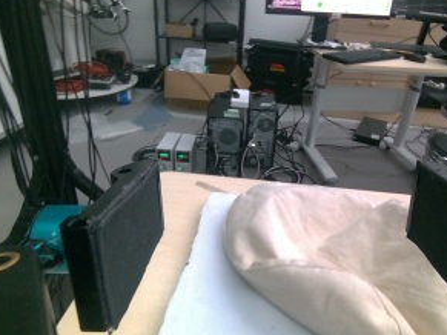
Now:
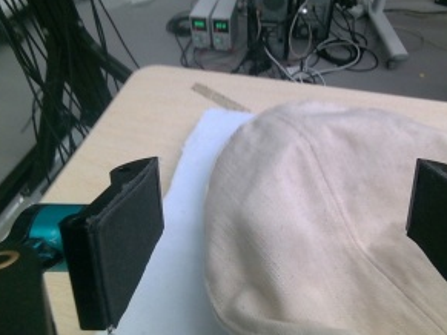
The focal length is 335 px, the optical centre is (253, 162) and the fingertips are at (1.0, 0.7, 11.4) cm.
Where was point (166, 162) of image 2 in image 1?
[188, 224]
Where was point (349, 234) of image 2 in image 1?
[305, 242]
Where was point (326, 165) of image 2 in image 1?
[289, 207]
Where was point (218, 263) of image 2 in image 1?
[241, 252]
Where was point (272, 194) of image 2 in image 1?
[266, 218]
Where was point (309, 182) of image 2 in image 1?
[282, 215]
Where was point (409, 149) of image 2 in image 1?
[330, 200]
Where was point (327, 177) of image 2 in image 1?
[291, 213]
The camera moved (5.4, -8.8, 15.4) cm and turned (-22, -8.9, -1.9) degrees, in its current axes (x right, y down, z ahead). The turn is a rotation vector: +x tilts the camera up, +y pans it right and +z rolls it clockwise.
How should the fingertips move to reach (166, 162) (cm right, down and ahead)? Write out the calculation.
Match in image 1: (188, 224)
Lens distortion: small
Corrected for the turn = (188, 224) rotated by (22, 8.9, 1.9) degrees = (241, 92)
Shift in x = 241 - 166 = 75 px
Pixels from centre = 241 - 253 = -12 px
Depth = (focal length · move right - pixels from centre · move ahead) / shift = (335 · 5.4 - (-12) · 15.4) / 75 = (1809 - (-184.8)) / 75 = 1993.8 / 75 = 26.6 cm
Right of the camera = (x - centre x) · depth / focal length = (166 - 253) · 26.6 / 335 = -6.9 cm
Down from the camera = (y - centre y) · depth / focal length = (162 - 162) · 26.6 / 335 = 0.0 cm
Offset = (right, down, depth) - fingertips = (-6.9, 0.0, 26.6) - (1.0, 0.7, 11.4) = (-7.9, -0.7, 15.2) cm
If I closed now, would that point be between the fingertips? no
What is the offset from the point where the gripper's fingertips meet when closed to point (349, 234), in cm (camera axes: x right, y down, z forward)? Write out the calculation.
Match in image 1: (305, 242)
Lens distortion: small
Corrected for the turn = (305, 242) rotated by (22, 8.9, 1.9) degrees = (359, 114)
Shift in y = 114 - 234 = -120 px
Pixels from centre = 114 - 162 = -48 px
Depth = (focal length · move down - pixels from centre · move ahead) / shift = (335 · (-8.8) - (-48) · 15.4) / (-120) = (-2948 - (-739.2)) / (-120) = -2208.8 / (-120) = 18.4 cm
Right of the camera = (x - centre x) · depth / focal length = (349 - 253) · 18.4 / 335 = 5.3 cm
Down from the camera = (y - centre y) · depth / focal length = (234 - 162) · 18.4 / 335 = 4.0 cm
Offset = (right, down, depth) - fingertips = (5.3, 4.0, 18.4) - (1.0, 0.7, 11.4) = (4.3, 3.3, 7.0) cm
If I closed now, would that point be between the fingertips? no
